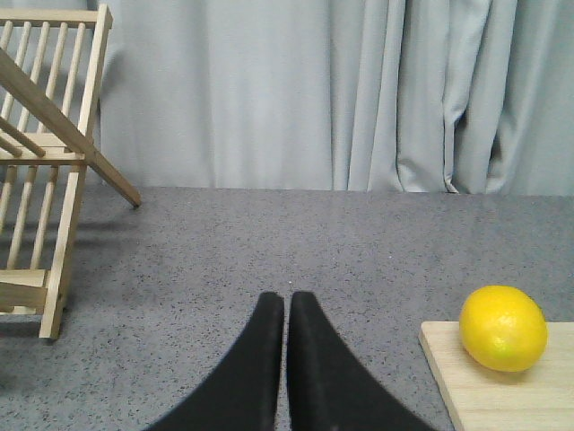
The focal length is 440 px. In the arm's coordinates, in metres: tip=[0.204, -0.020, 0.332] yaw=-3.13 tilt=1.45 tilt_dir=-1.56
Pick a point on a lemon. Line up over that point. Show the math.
Lemon: at (503, 323)
Where the gripper would land: below the picture
Error right in the picture ≈ 0.173 m
Error up in the picture ≈ 0.171 m
Picture right, in the arm's axes = (cos(yaw), sin(yaw)) = (cos(-3.13), sin(-3.13)) = (-1.000, -0.012)
Picture up, in the arm's axes = (-sin(yaw), cos(yaw)) = (0.012, -1.000)
Move = error right × picture right + error up × picture up = 0.173 × (-1.000, -0.012) + 0.171 × (0.012, -1.000) = (-0.171, -0.173) m
Goal = tip + move = (0.204, -0.020) + (-0.171, -0.173) = (0.033, -0.193) m
Length of the move = √((-0.171)² + (-0.173)²) = 0.243 m
Already lined up (within 0.02 m)? 0.243 ≥ 0.02, so no
